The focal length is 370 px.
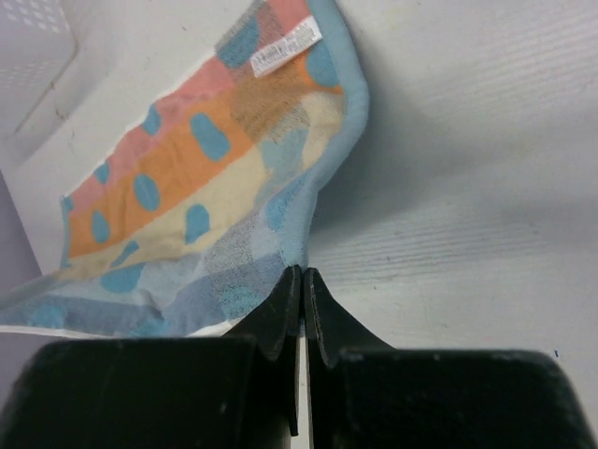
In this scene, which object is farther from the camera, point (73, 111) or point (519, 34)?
point (73, 111)

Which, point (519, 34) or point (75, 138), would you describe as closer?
point (519, 34)

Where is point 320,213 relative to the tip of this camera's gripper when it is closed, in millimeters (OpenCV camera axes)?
(12, -30, 126)

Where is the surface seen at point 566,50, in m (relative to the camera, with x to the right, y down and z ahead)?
(0.121, -0.084, 0.169)

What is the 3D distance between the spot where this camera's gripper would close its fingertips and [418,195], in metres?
0.11

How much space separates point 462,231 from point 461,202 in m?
0.02

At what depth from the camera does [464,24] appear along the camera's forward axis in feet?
0.62

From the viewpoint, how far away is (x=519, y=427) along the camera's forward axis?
29 millimetres

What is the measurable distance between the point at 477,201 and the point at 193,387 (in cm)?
21.1

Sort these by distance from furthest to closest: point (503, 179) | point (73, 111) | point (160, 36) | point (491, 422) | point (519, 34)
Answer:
point (73, 111), point (160, 36), point (503, 179), point (519, 34), point (491, 422)

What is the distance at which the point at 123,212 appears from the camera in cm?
43.0

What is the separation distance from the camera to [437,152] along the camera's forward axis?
21.5 centimetres

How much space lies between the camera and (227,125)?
0.967 feet

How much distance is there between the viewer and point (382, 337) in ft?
0.90

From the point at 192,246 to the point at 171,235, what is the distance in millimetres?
40

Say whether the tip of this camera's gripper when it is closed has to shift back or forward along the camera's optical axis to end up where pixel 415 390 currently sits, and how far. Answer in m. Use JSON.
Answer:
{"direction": "back", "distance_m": 0.118}

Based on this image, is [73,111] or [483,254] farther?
[73,111]

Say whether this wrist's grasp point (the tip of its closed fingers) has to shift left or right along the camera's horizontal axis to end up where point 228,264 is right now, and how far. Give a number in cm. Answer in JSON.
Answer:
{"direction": "left", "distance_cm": 5.2}

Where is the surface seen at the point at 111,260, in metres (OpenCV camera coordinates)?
(-0.233, 0.036, 0.437)

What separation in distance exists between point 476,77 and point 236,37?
6.89 inches

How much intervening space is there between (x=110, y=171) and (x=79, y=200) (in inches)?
4.15

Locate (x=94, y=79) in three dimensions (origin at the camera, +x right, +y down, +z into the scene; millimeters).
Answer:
(-233, -165, 400)

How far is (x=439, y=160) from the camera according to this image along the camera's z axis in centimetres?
21.6

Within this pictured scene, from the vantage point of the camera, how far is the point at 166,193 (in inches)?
14.49

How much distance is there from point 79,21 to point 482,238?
44.5 centimetres

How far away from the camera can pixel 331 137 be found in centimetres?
23.4

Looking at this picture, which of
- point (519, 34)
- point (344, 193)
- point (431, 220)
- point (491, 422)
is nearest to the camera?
point (491, 422)
